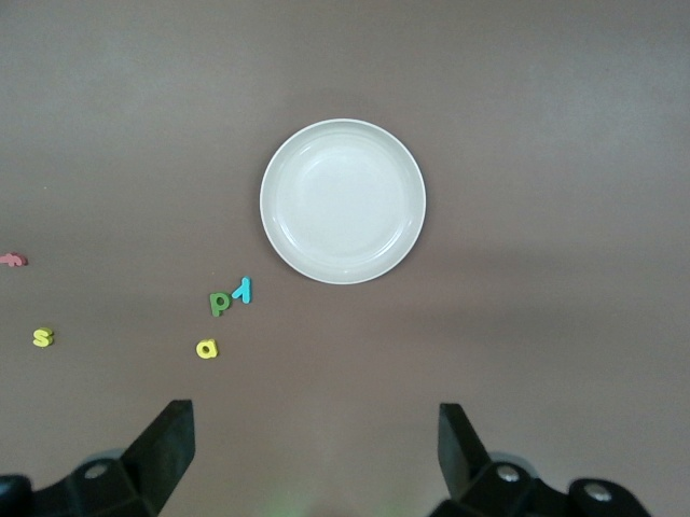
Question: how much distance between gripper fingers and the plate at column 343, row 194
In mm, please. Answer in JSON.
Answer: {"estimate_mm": 380}

